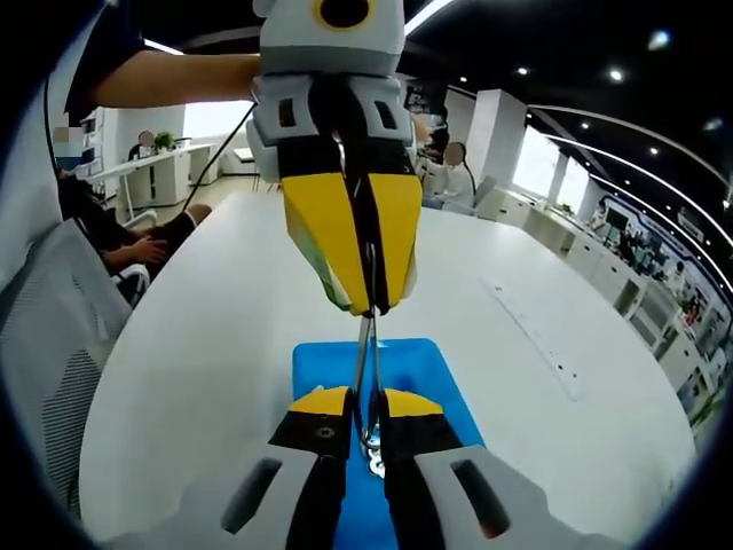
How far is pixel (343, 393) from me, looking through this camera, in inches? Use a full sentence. In camera coordinates, pixel (343, 393) has a depth of 3.8 in.
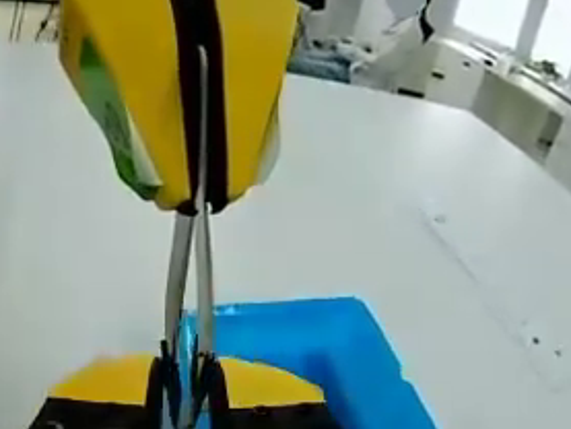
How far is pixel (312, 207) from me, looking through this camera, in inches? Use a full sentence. In camera coordinates, pixel (312, 207) has a depth of 18.1 in.
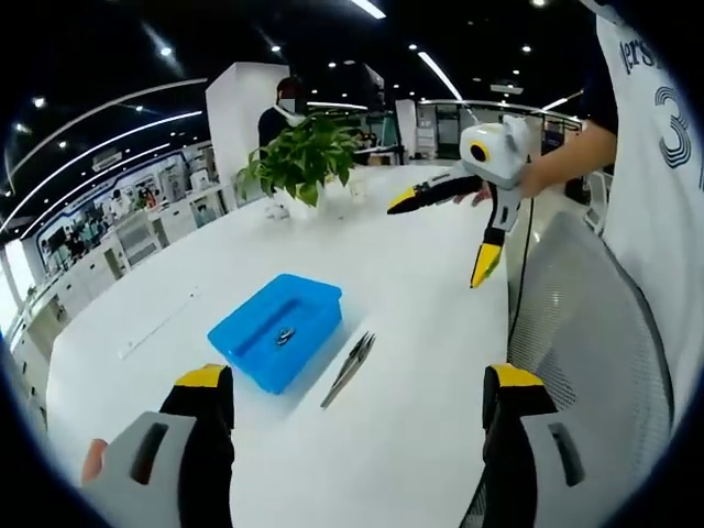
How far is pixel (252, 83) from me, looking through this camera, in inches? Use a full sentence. In camera coordinates, pixel (252, 83) has a depth of 94.1 in.
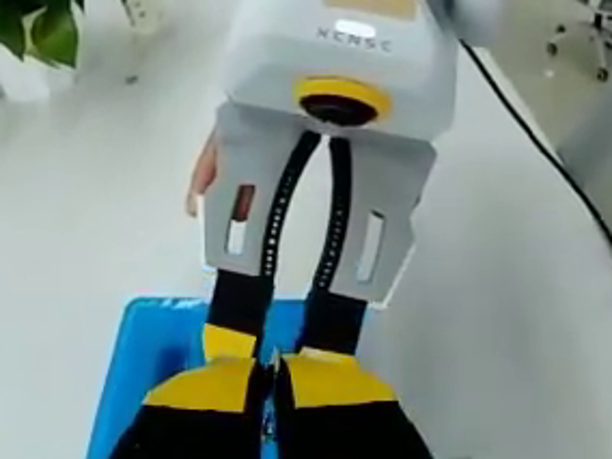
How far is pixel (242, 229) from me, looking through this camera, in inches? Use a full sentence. In camera coordinates, pixel (242, 229) has a depth of 6.8 in.
